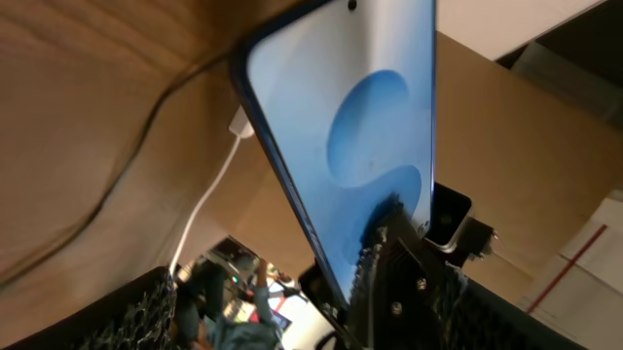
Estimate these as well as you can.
Distance from the fingertips to the phone at pixel (334, 66): 0.06 m.
